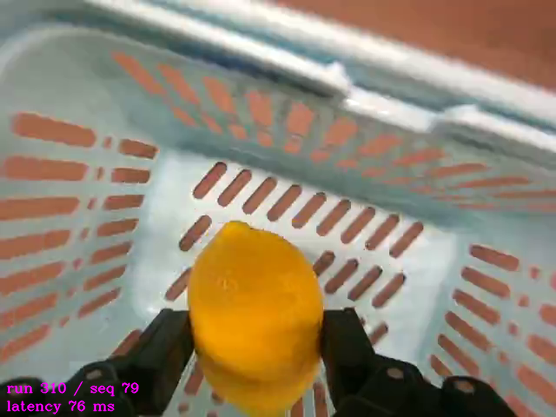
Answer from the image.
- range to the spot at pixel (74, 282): 8 inches
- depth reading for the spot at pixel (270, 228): 11 inches
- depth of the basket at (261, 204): 11 inches
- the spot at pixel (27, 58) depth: 5 inches
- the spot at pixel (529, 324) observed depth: 8 inches
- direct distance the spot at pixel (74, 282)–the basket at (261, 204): 6 inches
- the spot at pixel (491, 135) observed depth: 4 inches
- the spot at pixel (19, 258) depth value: 6 inches
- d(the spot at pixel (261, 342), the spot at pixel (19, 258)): 5 inches
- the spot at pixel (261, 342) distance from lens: 5 inches
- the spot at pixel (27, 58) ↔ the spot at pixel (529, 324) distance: 11 inches
